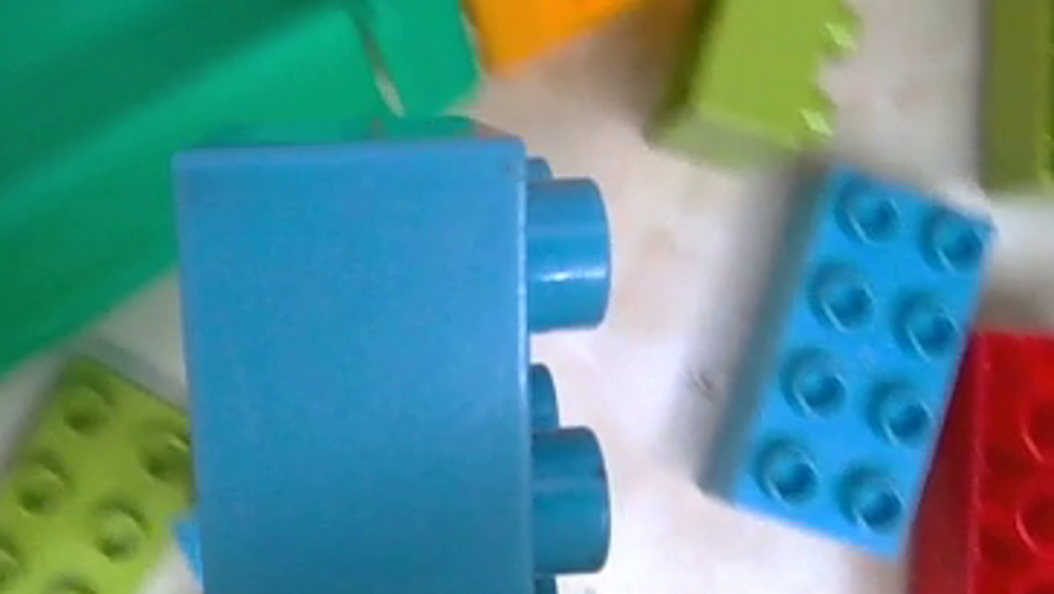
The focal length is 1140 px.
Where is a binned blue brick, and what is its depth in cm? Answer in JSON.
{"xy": [823, 447], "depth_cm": 20.0}
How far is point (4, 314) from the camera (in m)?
0.177
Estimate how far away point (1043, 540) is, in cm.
20.1
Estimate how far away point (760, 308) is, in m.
0.218
